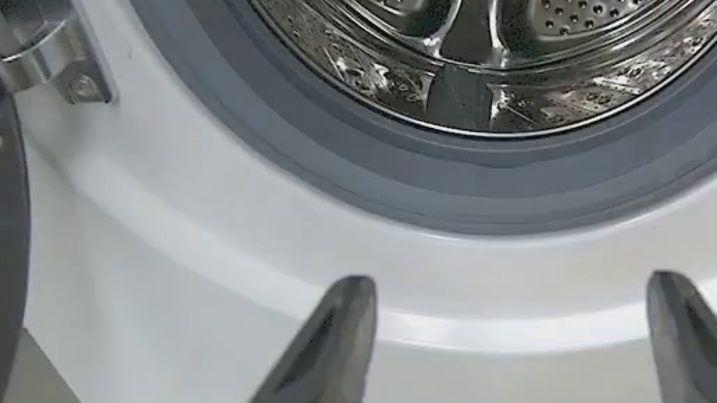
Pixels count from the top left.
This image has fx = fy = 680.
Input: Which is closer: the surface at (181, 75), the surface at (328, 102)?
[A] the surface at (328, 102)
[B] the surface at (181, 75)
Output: [B]
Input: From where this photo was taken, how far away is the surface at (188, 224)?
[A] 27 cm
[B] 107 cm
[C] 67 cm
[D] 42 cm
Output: [D]
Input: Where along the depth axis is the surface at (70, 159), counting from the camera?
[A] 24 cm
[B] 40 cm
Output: [B]
